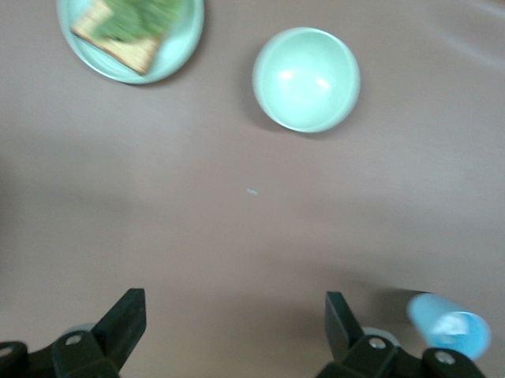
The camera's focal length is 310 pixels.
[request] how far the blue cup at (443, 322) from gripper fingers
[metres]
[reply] 0.389 m
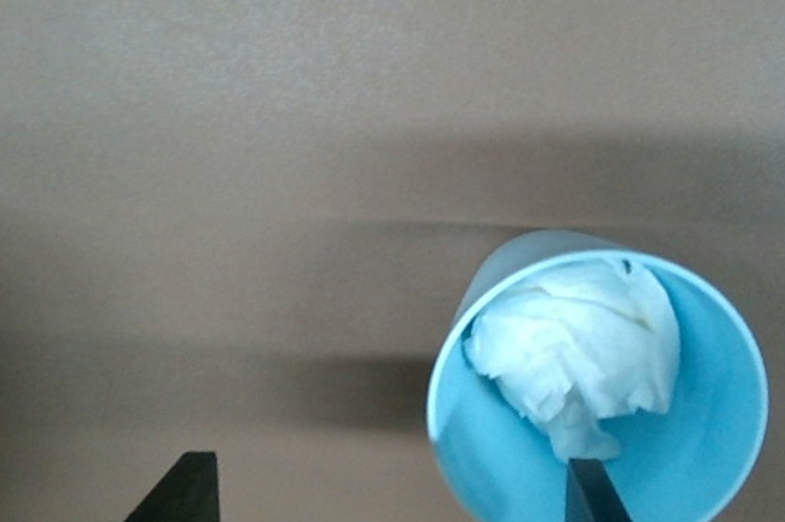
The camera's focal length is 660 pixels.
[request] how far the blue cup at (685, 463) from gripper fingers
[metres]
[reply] 0.076 m
